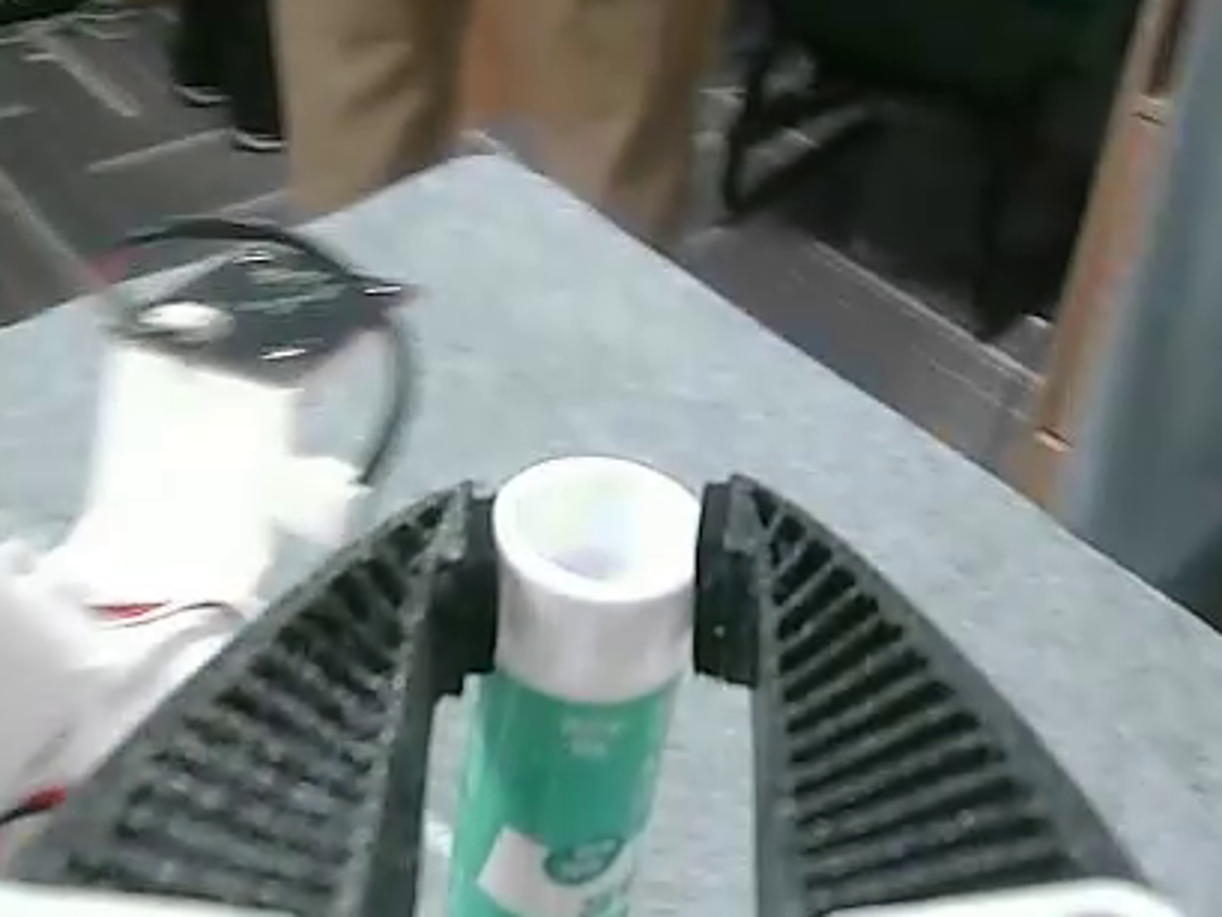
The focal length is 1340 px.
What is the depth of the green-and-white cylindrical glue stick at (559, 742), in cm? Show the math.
Real size: about 2.0 cm
Edges: (468, 731), (660, 756)
Apparent size = sqrt((660 - 468)^2 + (756 - 731)^2) = 194 px
Distance = focal length * real size / apparent size = 1340 * 2.0 / 194 = 13.8 cm
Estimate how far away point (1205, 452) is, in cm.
78.2
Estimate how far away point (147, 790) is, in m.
0.09
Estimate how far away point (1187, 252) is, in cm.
74.6
